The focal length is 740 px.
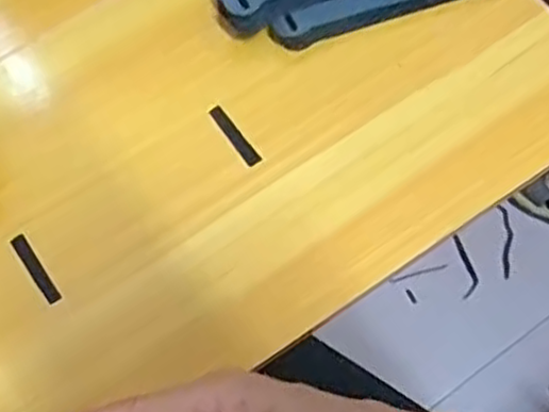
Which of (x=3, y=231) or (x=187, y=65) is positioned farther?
(x=187, y=65)

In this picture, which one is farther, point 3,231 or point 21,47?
point 21,47

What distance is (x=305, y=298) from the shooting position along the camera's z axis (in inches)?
19.63

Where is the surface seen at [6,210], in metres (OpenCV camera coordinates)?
(-0.182, 0.003, 0.491)

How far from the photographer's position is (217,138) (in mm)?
518

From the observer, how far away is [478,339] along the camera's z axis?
0.965 m

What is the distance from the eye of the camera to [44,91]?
53.5cm

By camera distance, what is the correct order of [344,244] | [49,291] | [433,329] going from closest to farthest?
[49,291], [344,244], [433,329]

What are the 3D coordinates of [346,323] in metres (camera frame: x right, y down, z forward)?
(0.091, 0.150, 0.965)

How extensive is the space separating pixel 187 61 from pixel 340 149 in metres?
0.131

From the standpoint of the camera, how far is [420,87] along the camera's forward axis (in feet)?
1.770

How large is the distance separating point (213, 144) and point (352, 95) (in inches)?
4.11

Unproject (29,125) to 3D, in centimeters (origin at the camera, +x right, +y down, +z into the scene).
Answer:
(-17.7, -5.9, 52.3)

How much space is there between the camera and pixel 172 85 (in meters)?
0.536

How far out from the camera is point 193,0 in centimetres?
56.7

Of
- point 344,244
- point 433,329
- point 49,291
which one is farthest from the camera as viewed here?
point 433,329

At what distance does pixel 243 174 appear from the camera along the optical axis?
1.661ft

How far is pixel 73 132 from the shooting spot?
525 millimetres

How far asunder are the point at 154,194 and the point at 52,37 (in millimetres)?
156

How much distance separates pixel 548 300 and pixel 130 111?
0.673 m

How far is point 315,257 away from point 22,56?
0.266 m

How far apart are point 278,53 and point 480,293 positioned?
0.559 meters

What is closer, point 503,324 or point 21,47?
point 21,47
